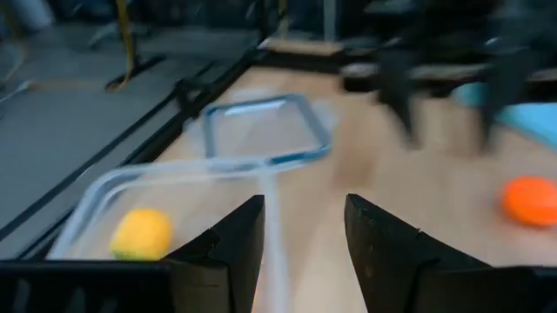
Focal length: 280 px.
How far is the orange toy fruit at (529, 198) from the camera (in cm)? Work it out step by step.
Actual size ≈ 4.8 cm
Edge pixels: (529, 176), (529, 223)
Size in the image = 223 − 176 = 47 px
Distance from the camera = focal length × actual size / size in the image = 280 × 4.8 / 47 = 28.6 cm
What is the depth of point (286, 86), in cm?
54.4
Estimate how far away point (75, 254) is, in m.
0.275
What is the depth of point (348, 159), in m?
0.375
